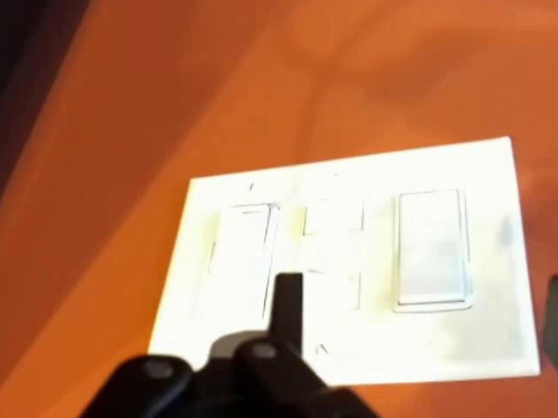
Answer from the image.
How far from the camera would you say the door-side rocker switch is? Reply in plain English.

The depth is 0.279 meters.

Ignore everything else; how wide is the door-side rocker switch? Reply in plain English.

Somewhere near 0.030 meters.

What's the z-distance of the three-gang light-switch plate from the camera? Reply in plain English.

That's 0.281 meters.

